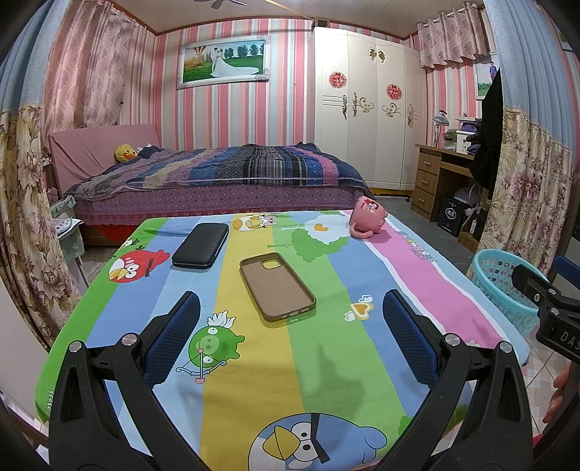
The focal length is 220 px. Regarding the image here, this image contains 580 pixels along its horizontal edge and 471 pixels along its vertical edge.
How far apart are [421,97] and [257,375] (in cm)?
332.9

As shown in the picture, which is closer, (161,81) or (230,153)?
(230,153)

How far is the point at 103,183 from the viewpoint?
1.128 meters

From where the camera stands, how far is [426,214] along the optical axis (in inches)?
78.75

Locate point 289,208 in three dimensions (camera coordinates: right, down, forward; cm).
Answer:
(-0.3, -12.6, 124.9)

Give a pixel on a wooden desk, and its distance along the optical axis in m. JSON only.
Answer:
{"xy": [439, 178], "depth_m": 1.755}

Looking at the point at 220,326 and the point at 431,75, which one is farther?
the point at 431,75

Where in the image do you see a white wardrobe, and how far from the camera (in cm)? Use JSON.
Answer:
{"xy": [366, 120], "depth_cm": 234.6}

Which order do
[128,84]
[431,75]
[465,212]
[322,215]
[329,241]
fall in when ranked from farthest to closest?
[431,75] → [128,84] → [465,212] → [322,215] → [329,241]

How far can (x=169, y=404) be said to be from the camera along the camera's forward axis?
5.78 inches

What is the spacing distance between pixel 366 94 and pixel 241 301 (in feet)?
9.064

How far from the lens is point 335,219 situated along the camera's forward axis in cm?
56.3

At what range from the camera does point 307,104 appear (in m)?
2.774

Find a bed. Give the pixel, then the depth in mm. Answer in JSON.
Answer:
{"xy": [218, 181], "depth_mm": 1163}

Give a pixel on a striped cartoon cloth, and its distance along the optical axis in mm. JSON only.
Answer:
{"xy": [326, 355], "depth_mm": 220}

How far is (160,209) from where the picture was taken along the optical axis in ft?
3.870

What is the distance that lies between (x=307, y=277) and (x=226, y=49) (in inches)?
133.51

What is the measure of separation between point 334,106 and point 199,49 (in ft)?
7.050

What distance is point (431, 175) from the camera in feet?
6.075

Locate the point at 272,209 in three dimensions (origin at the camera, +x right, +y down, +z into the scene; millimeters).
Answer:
(-99, -118, 1245)

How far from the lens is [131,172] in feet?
4.294

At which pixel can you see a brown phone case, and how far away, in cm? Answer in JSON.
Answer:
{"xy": [277, 286], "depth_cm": 32.9}

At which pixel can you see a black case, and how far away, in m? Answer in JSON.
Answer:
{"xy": [200, 245], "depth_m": 0.412}
